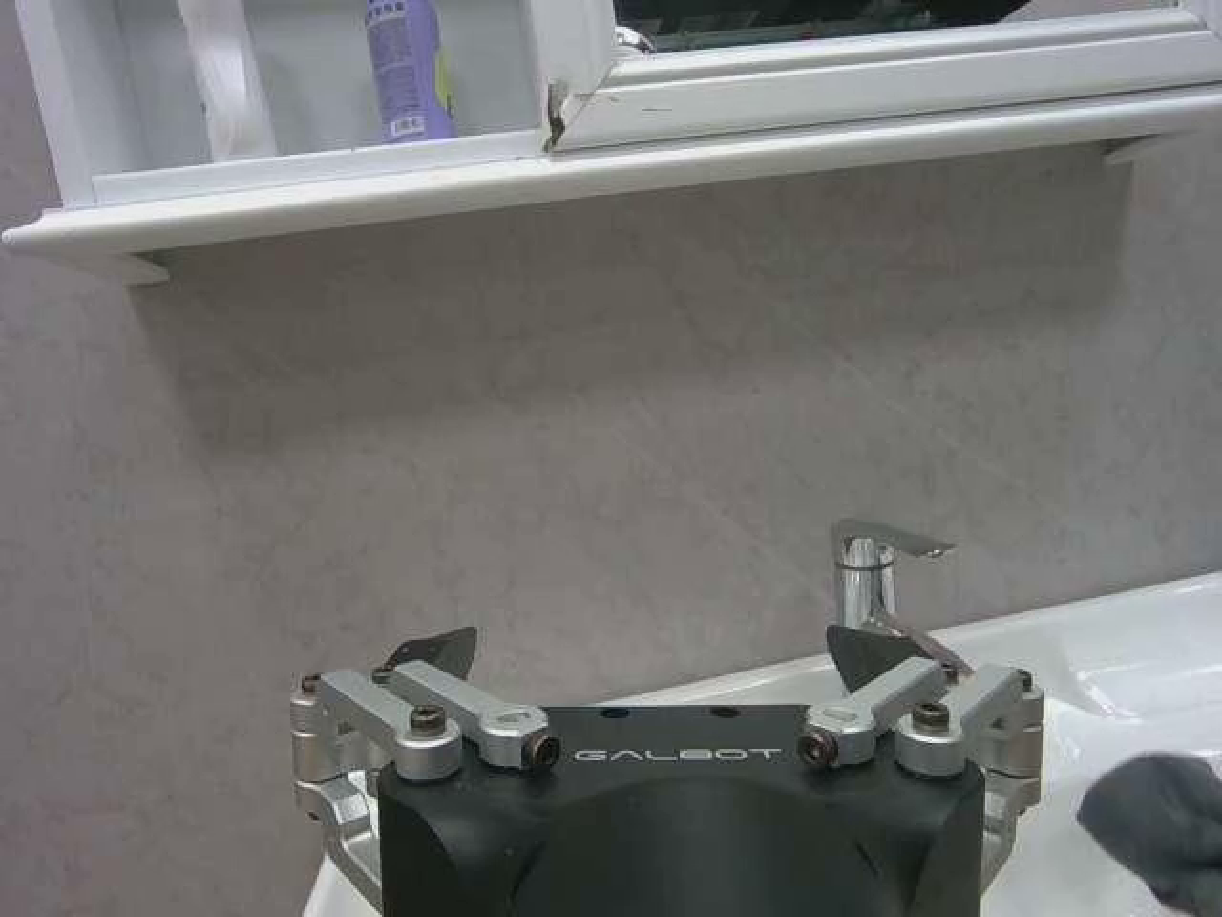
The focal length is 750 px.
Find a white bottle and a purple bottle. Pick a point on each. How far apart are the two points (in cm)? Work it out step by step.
White bottle: pixel (222, 52), depth ≈ 42.9 cm
Purple bottle: pixel (405, 33), depth ≈ 44.6 cm
Gap in the image plane ≈ 10.3 cm
Depth gap = 44.6 - 42.9 = 1.7 cm
Straight-line distance = √(gap in the image plane² + depth gap²) = √(10.3² + 1.7²) = 10.4 cm
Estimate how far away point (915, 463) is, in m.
0.614
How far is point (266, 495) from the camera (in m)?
0.537
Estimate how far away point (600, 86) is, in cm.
43.5
